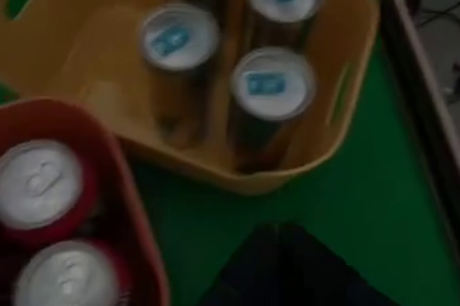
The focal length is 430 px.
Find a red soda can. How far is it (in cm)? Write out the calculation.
Location: (42, 195)
Opposite edges: (2, 155), (77, 229)
Size in the image = sqrt((77 - 2)**2 + (229 - 155)**2) = 105 px
Actual size ~ 6.6 cm
Distance from the camera = focal length * actual size / size in the image = 430 * 6.6 / 105 = 27.0 cm
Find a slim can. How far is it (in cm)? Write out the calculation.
Location: (274, 87)
Opposite edges: (230, 108), (301, 112)
Size in the image = sqrt((301 - 230)**2 + (112 - 108)**2) = 71 px
Actual size ~ 4.7 cm
Distance from the camera = focal length * actual size / size in the image = 430 * 4.7 / 71 = 28.5 cm
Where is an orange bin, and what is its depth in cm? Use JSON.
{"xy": [54, 46], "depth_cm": 40.4}
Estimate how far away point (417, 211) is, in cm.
39.5
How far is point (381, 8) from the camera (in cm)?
46.0
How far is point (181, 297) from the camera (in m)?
0.36
